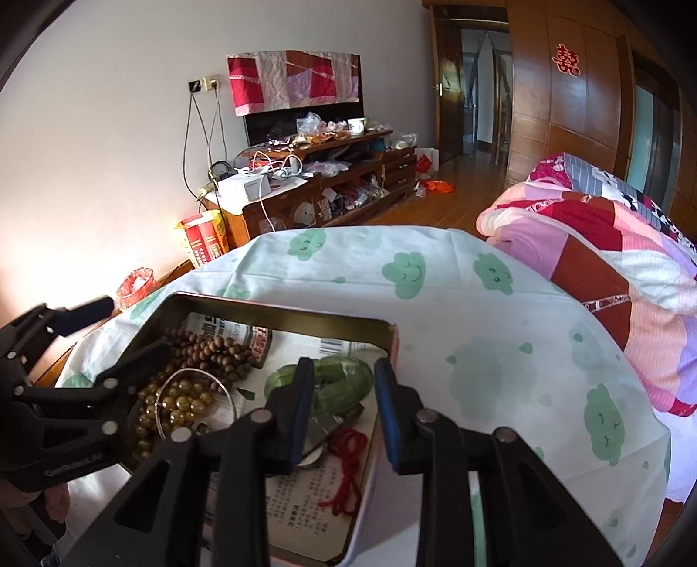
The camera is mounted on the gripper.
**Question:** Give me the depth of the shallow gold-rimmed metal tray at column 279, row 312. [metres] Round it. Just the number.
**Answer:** 0.19

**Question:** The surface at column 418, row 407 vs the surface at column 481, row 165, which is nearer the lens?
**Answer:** surface at column 418, row 407

